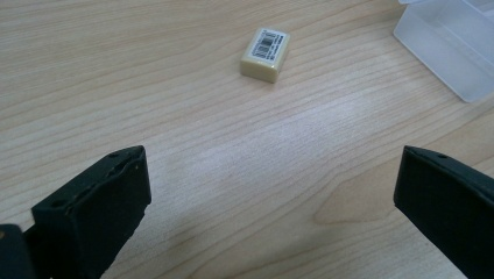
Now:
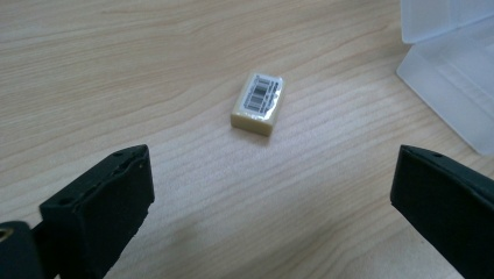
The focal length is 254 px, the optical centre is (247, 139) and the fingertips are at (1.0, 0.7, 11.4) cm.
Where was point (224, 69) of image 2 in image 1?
[234, 28]
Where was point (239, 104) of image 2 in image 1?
[248, 52]
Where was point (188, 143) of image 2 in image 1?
[201, 87]
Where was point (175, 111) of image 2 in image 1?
[190, 61]
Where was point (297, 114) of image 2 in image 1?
[300, 66]
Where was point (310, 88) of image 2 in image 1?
[312, 46]
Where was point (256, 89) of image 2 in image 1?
[263, 40]
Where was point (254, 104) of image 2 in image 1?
[261, 52]
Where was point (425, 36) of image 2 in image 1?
out of view
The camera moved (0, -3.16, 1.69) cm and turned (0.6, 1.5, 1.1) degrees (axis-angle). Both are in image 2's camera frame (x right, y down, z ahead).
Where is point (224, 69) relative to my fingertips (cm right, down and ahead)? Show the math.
Same point in image 1: (234, 28)
Lens distortion: small
With the camera's turn undone = (234, 28) rotated by (-0.6, -1.5, -1.1) degrees = (225, 31)
Parallax in y = 31 − 69 = -38 px
Pixels from centre = 31 − 139 = -108 px
Depth = (focal length × move down − pixels from centre × move ahead) ÷ parallax = (254 × (-3.16) − (-108) × 1.69) ÷ (-38) = (-802.64 − (-182.52)) ÷ (-38) = -620.12 ÷ (-38) = 16.3 cm
Right of the camera = (x − centre x) × depth ÷ focal length = (224 − 247) × 16.3 ÷ 254 = -1.5 cm
Down from the camera = (y − centre y) × depth ÷ focal length = (69 − 139) × 16.3 ÷ 254 = -4.5 cm
Offset = (right, down, depth) − fingertips = (-1.5, -4.5, 16.3) − (1.0, 0.7, 11.4) = (-2.5, -5.2, 4.9) cm
Would the fingertips close on that exact spot? no
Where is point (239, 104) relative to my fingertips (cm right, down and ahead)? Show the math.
Same point in image 1: (248, 52)
Lens distortion: small
With the camera's turn undone = (248, 52) rotated by (-0.6, -1.5, -1.1) degrees = (240, 55)
Parallax in y = 55 − 104 = -49 px
Pixels from centre = 55 − 139 = -84 px
Depth = (focal length × move down − pixels from centre × move ahead) ÷ parallax = (254 × (-3.16) − (-84) × 1.69) ÷ (-49) = (-802.64 − (-141.96)) ÷ (-49) = -660.68 ÷ (-49) = 13.5 cm
Right of the camera = (x − centre x) × depth ÷ focal length = (239 − 247) × 13.5 ÷ 254 = -0.4 cm
Down from the camera = (y − centre y) × depth ÷ focal length = (104 − 139) × 13.5 ÷ 254 = -1.9 cm
Offset = (right, down, depth) − fingertips = (-0.4, -1.9, 13.5) − (1.0, 0.7, 11.4) = (-1.4, -2.6, 2.1) cm
Would the fingertips close on that exact spot? no
